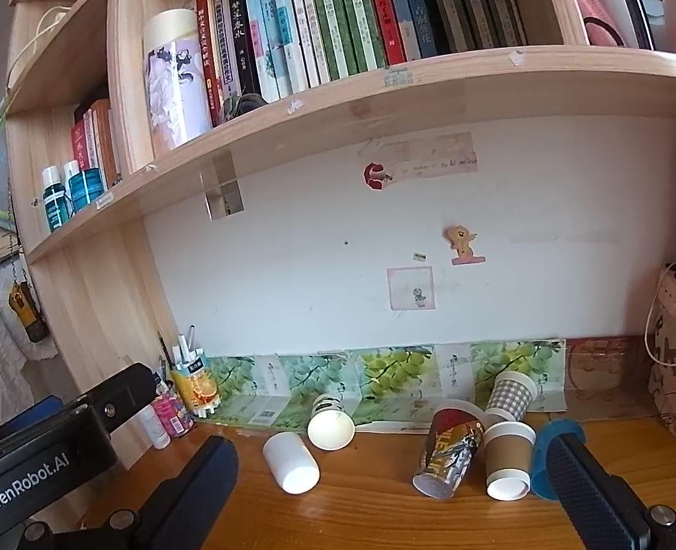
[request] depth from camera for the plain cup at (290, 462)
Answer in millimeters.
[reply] 465 mm.
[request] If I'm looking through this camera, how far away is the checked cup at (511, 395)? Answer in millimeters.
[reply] 468 mm.
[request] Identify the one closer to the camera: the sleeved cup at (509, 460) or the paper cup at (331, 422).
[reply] The sleeved cup.
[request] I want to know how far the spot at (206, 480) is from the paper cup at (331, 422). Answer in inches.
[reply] 18.8 in.
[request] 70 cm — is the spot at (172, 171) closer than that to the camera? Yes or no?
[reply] Yes.
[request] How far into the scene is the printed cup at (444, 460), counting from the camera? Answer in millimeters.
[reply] 386 mm.
